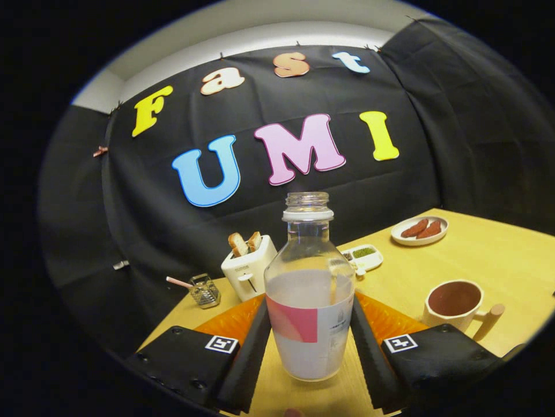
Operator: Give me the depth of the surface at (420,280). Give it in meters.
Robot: 0.290 m.
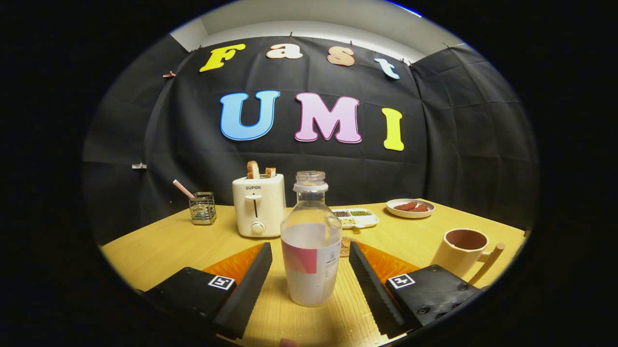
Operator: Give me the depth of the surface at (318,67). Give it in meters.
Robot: 0.714 m.
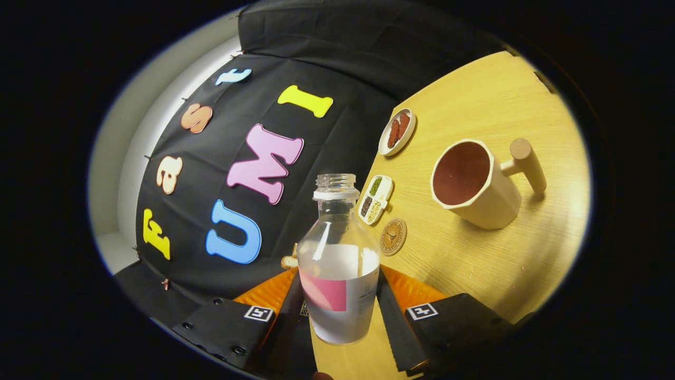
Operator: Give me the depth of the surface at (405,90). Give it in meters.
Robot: 0.791 m.
